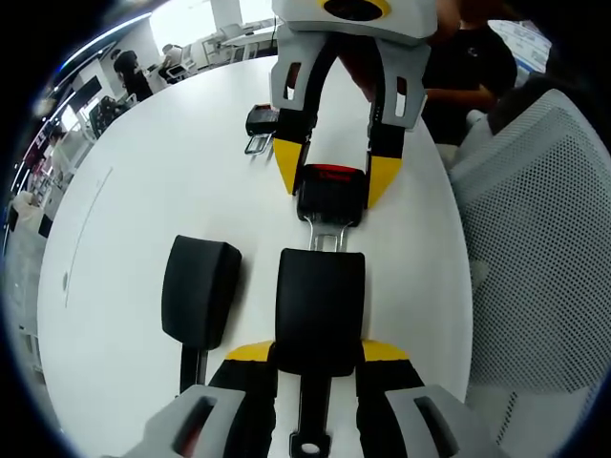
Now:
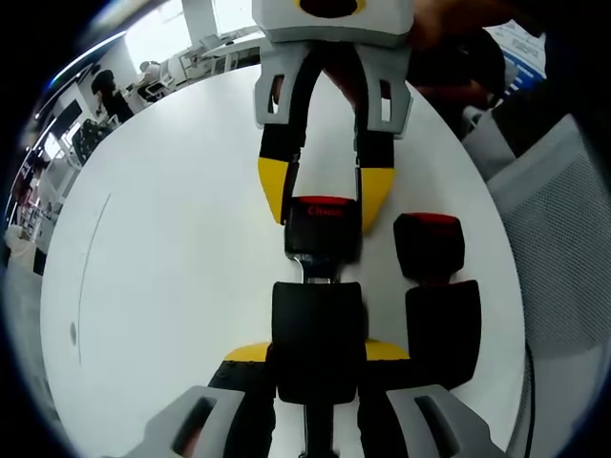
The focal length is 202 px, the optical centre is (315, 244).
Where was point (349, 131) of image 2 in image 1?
hidden
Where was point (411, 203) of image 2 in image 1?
hidden
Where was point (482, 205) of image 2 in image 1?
[432, 187]
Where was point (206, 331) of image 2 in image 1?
[145, 269]
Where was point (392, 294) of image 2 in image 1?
hidden
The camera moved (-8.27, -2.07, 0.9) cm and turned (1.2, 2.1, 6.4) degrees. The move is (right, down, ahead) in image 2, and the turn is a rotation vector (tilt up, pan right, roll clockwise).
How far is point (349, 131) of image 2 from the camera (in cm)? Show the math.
Match in image 1: hidden, so can't triangulate
Depth by eye ≈ 20.9 cm
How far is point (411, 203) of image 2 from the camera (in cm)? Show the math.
Match in image 1: hidden, so can't triangulate
Depth by eye ≈ 16.5 cm
